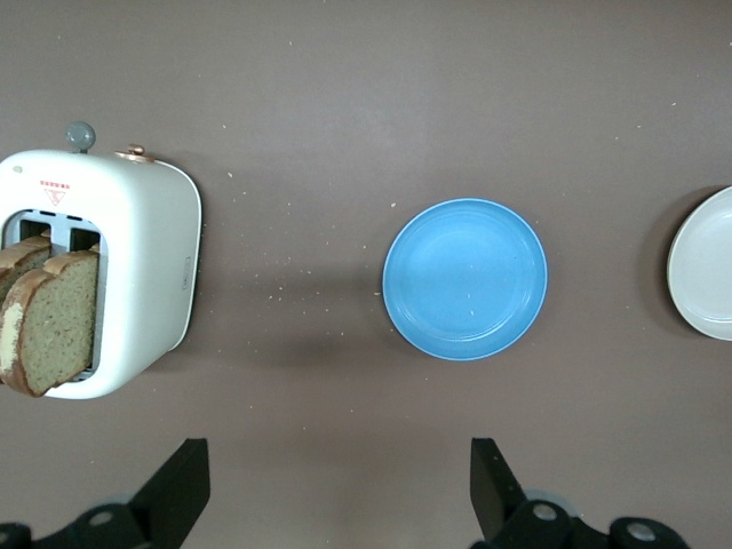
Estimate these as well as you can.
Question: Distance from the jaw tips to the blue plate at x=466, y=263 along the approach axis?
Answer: Approx. 0.387 m

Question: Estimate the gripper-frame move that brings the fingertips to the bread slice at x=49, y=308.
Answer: 0.240 m to the left, 0.024 m up and 0.182 m forward

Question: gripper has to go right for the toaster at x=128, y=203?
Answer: No

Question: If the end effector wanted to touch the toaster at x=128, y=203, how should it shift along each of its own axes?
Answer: 0.197 m to the left, 0.109 m up and 0.225 m forward

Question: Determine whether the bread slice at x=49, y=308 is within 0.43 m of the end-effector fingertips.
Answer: Yes

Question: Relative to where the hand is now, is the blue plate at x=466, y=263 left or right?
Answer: Right

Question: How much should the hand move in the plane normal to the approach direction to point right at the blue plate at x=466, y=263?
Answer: 0.128 m to the right and 0.048 m up

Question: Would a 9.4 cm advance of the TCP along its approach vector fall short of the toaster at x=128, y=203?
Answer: Yes

